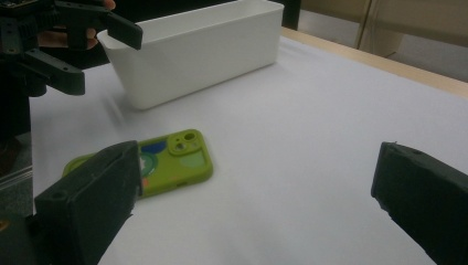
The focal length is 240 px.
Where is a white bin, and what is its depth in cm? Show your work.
Pixel: (210, 43)
Edge pixels: (116, 71), (279, 32)
Apparent size = √((279 − 116)² + (71 − 32)²) = 168 px
Real size ≈ 25.7 cm
Distance = focal length × real size / apparent size = 240 × 25.7 / 168 = 36.7 cm
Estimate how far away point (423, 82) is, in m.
0.397
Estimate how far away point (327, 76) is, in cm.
39.2
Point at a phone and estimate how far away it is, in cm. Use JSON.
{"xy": [176, 165], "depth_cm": 25.1}
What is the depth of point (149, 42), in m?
0.293
